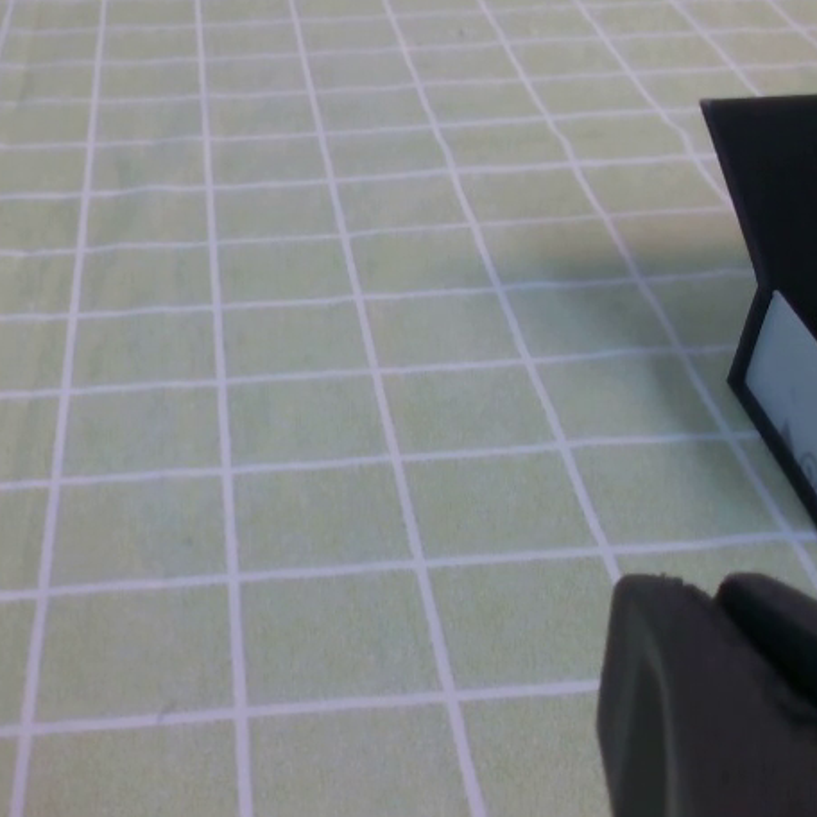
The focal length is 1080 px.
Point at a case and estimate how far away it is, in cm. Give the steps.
Position in the image: (799, 219)
Edges: (781, 97), (781, 464)
Apparent span = 464 - 97 = 367 px
Physical span ~ 10.6 cm
Depth = focal length * physical span / apparent span = 1080 * 10.6 / 367 = 31.2 cm
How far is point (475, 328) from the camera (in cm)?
36.6
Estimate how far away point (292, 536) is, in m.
0.297
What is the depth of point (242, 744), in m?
0.250
